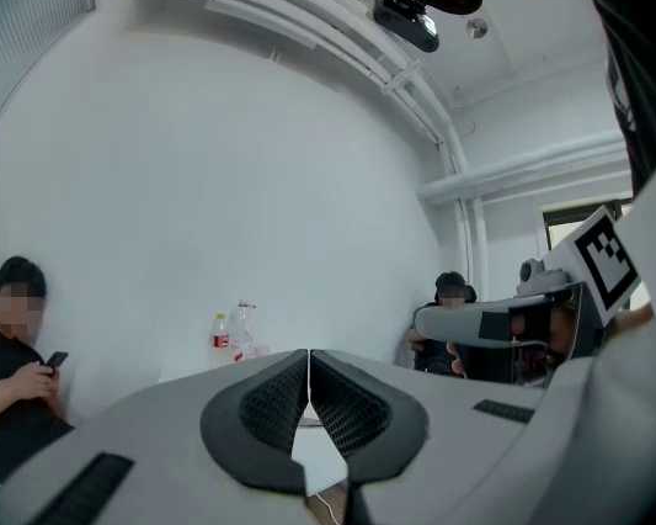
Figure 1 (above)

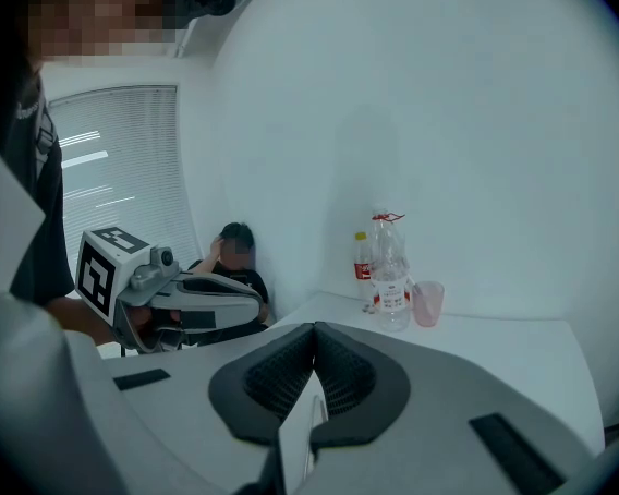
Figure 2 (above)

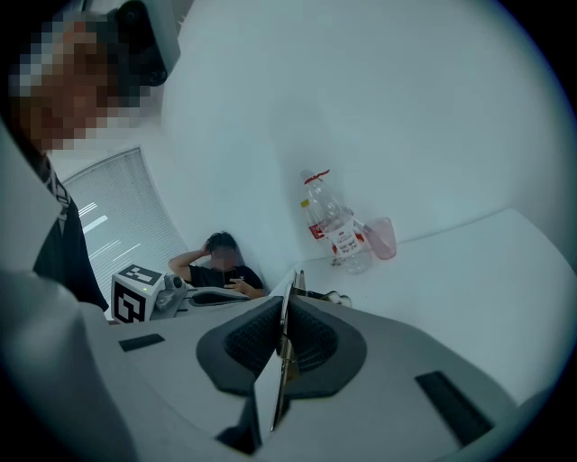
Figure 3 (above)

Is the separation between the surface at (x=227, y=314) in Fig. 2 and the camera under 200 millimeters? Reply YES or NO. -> YES
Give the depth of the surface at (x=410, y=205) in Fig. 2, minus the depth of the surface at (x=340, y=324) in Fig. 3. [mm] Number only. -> 276
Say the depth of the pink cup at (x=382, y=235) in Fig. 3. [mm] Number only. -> 309
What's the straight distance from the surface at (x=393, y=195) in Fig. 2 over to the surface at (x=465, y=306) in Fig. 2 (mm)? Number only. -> 325
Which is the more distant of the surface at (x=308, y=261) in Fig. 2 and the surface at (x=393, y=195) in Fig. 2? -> surface at (x=308, y=261) in Fig. 2
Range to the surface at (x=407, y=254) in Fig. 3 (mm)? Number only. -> 283
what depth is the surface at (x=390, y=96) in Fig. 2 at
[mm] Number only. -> 282
